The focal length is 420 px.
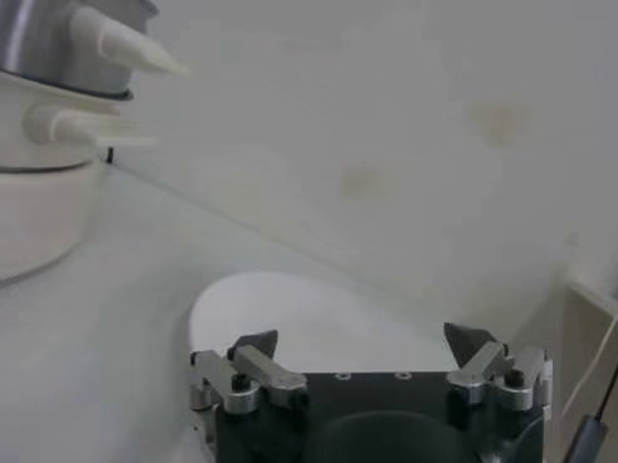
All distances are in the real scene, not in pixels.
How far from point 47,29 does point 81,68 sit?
0.03 metres

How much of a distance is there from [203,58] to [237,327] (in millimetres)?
410

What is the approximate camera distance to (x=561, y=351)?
0.60 m

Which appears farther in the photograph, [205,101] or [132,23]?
[205,101]

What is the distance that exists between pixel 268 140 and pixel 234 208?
4.48 inches

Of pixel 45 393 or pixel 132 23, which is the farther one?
pixel 132 23

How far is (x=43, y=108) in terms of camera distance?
25.3 centimetres

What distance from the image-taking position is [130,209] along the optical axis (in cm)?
51.5

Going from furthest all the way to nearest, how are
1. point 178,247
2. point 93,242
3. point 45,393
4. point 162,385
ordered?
point 178,247, point 93,242, point 162,385, point 45,393

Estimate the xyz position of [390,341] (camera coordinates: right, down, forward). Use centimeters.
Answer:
(9.6, 12.9, 48.1)

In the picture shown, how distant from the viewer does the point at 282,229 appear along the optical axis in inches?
25.44

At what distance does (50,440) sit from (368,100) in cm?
52.5

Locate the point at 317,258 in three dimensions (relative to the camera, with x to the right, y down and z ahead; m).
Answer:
(0.015, 0.042, 0.650)

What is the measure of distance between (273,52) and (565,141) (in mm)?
448

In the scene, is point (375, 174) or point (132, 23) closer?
point (132, 23)

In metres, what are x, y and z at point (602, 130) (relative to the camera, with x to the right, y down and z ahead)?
(0.439, -0.152, 0.587)

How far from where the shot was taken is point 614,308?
0.52m

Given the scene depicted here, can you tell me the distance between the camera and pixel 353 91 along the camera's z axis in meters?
0.59

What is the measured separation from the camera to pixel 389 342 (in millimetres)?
475

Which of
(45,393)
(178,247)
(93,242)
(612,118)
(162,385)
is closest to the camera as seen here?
(45,393)

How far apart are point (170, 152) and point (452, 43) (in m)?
0.43

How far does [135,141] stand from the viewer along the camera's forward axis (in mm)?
294

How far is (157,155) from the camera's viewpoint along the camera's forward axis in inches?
24.80
